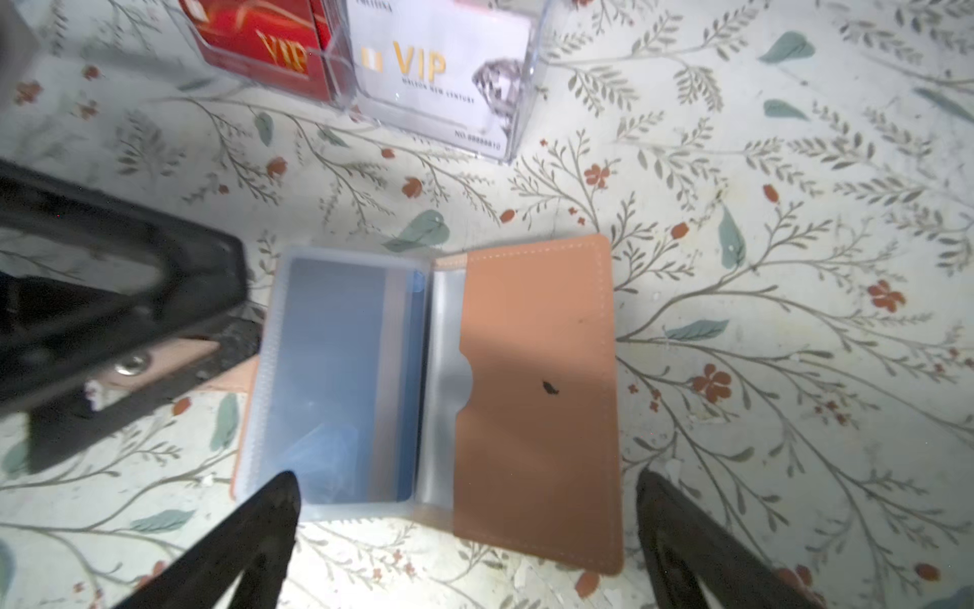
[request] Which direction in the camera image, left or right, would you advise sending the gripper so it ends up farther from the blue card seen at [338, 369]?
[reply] Right.
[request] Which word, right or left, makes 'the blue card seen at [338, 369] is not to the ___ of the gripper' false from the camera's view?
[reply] Left.
